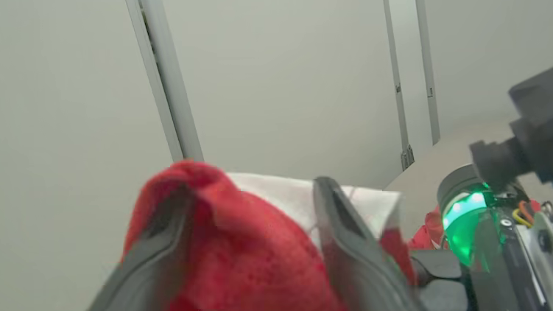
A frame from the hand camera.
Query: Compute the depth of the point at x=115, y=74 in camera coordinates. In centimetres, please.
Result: 61.6 centimetres
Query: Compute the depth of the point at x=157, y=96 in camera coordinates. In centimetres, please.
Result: 68.0 centimetres
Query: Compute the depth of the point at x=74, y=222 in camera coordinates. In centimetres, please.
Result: 56.4 centimetres
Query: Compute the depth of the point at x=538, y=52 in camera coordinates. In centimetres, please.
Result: 99.7 centimetres
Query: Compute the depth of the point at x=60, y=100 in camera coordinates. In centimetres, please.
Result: 54.8 centimetres
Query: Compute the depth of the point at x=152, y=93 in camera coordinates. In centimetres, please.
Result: 67.0 centimetres
